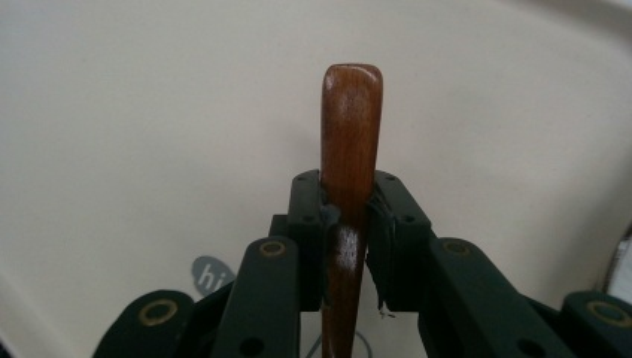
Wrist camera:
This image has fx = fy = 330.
Which is the more distant of the spot at pixel (365, 99) and the spot at pixel (598, 82)?
A. the spot at pixel (365, 99)
B. the spot at pixel (598, 82)
B
How far from the camera would you say the spot at pixel (297, 185) is?
A. 5.4 cm
B. 28.3 cm
C. 16.3 cm
D. 9.4 cm
D
how far away is the spot at pixel (236, 90) from the camera in this shot
A. 16.2 cm
B. 11.2 cm
A
